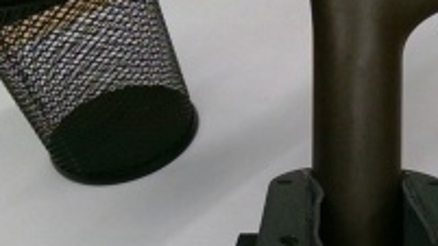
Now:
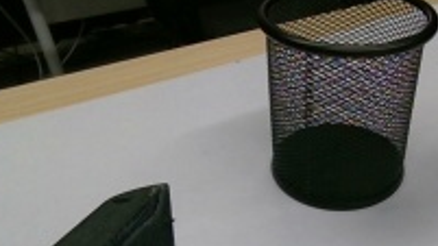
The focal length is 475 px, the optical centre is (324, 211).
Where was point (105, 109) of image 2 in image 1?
out of view
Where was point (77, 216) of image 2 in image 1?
out of view
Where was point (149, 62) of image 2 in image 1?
out of view
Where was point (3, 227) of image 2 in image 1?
out of view
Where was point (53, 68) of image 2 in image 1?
out of view
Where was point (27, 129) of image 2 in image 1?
out of view
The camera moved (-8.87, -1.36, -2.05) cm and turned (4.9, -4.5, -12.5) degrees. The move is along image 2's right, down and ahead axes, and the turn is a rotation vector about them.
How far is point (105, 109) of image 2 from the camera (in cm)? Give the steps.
Match in image 1: out of view, so can't triangulate
Estimated depth ≈ 34.7 cm
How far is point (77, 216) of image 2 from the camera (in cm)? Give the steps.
Match in image 1: out of view, so can't triangulate
Estimated depth ≈ 26.5 cm
